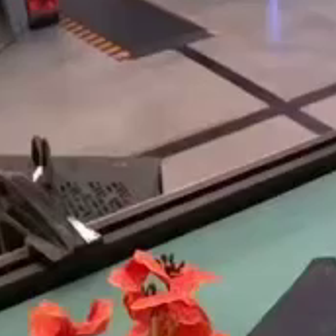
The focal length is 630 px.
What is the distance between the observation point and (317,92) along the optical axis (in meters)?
2.313

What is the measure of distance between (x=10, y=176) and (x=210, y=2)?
118.38 inches

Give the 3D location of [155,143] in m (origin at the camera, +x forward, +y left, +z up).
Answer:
(2.077, 0.031, 0.078)

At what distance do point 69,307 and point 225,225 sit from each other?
89mm

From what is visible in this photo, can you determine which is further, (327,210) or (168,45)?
(168,45)

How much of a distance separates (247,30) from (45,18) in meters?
0.896

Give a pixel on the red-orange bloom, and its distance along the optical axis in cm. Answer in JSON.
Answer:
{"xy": [168, 323], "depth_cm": 21.3}

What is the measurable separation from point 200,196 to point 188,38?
8.347 ft

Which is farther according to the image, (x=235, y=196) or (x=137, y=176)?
(x=137, y=176)

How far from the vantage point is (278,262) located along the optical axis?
11.98 inches

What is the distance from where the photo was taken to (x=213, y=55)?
2.635 metres

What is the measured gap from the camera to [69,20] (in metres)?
3.047

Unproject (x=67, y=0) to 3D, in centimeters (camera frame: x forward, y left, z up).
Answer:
(328.5, 47.7, 82.6)

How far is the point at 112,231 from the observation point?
0.319 metres

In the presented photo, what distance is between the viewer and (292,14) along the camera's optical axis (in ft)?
9.856

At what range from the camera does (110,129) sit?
7.118ft

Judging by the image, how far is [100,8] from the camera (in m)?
3.163

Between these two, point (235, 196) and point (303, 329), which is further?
point (235, 196)
